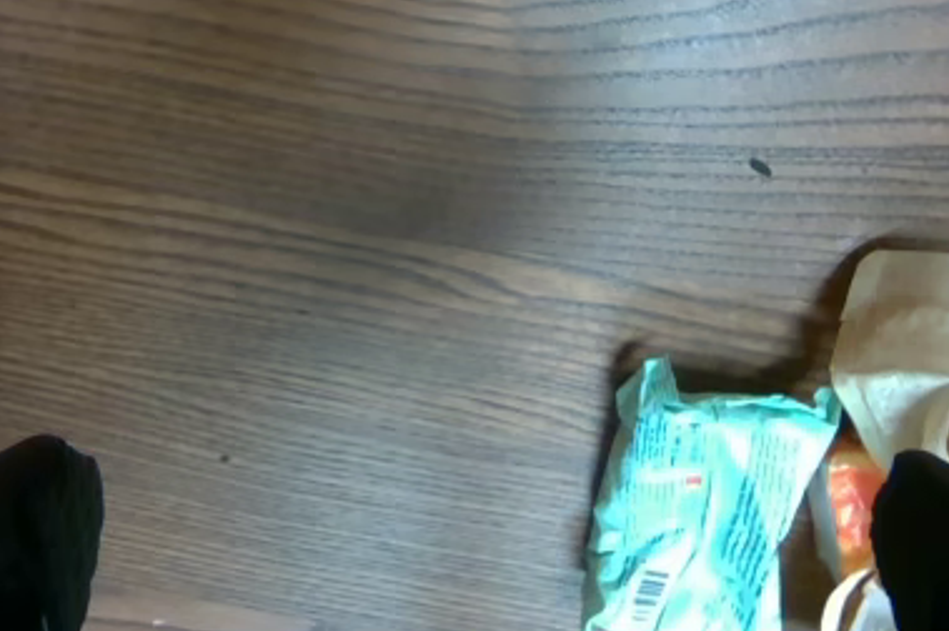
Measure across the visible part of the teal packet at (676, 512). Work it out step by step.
True size ≈ 6.3 cm
Endpoints: (599, 498), (786, 532)
Size in pixels = sqrt((786 - 599)^2 + (532 - 498)^2) = 190 px
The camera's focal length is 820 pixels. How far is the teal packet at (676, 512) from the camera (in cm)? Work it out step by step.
Distance = focal length * true size / size in pixels = 820 * 6.3 / 190 = 27.2 cm
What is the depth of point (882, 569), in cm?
9.5
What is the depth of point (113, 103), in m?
0.272
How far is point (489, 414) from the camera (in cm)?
29.7
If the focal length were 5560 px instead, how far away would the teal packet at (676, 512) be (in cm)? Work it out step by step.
Distance = focal length * true size / size in pixels = 5560 * 6.3 / 190 = 184.4 cm
